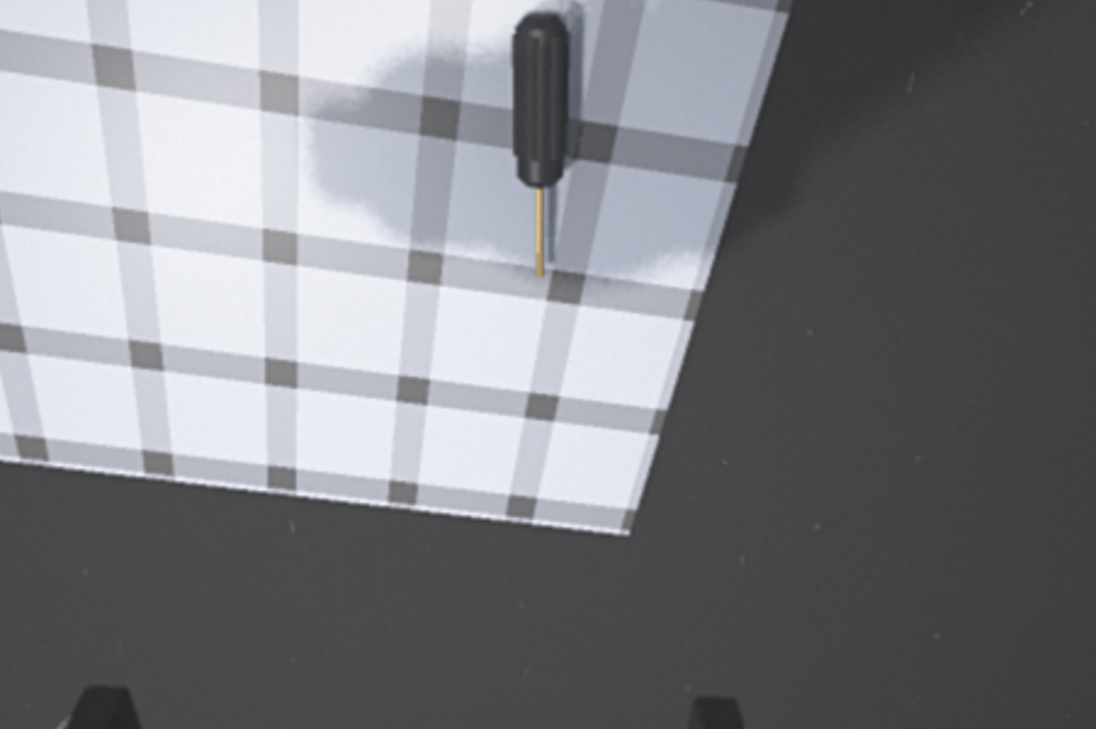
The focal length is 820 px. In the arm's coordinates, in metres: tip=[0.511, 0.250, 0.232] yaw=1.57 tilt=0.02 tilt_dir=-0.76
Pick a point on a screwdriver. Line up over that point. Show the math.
Screwdriver: pixel (540, 110)
Where the gripper would land: (478, 162)
Offset right in the picture ≈ 0.020 m
Offset up in the picture ≈ 0.022 m
Picture right, in the arm's axes = (cos(yaw), sin(yaw)) = (cos(1.57), sin(1.57)) = (0.001, 1.000)
Picture up, in the arm's axes = (-sin(yaw), cos(yaw)) = (-1.000, 0.001)
Move = offset right × picture right + offset up × picture up = 0.020 × (0.001, 1.000) + 0.022 × (-1.000, 0.001) = (-0.022, 0.020) m
Target = tip + move = (0.511, 0.250) + (-0.022, 0.020) = (0.489, 0.270) m
Distance to move = √((-0.022)² + 0.020²) = 0.030 m
Lined up before moving (within 0.02 m)? 0.030 ≥ 0.02, so no
